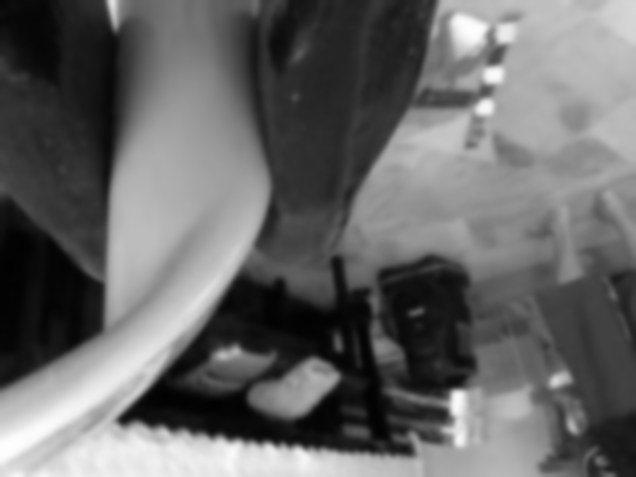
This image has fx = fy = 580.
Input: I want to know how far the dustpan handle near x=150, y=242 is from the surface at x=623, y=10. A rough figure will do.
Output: 1.24 m
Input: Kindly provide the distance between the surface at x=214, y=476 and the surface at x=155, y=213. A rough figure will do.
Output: 1.29 m
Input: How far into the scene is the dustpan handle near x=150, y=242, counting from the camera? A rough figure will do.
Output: 0.06 m
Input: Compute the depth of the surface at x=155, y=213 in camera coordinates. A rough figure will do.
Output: 0.06 m
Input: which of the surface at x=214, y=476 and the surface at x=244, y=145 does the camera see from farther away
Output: the surface at x=214, y=476
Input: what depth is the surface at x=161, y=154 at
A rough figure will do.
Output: 0.06 m
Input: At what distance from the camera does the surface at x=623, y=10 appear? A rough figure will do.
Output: 1.09 m
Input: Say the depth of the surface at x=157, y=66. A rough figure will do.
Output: 0.07 m
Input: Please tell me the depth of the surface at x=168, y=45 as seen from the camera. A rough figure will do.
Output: 0.07 m
